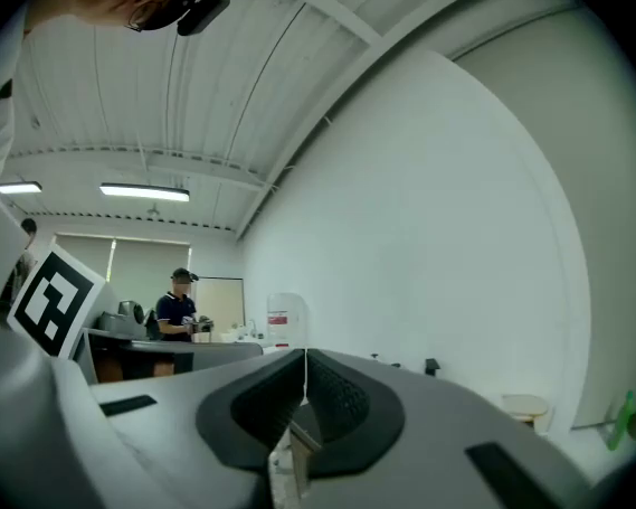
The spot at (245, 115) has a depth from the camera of 1.26 m.
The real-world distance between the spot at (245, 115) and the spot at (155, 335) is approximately 3.06 m.
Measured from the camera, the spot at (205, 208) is 2.52 m away.
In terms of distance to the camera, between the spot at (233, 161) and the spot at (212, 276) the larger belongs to the spot at (212, 276).
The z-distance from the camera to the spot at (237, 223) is 3.17 m.
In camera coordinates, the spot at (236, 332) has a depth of 2.05 m.
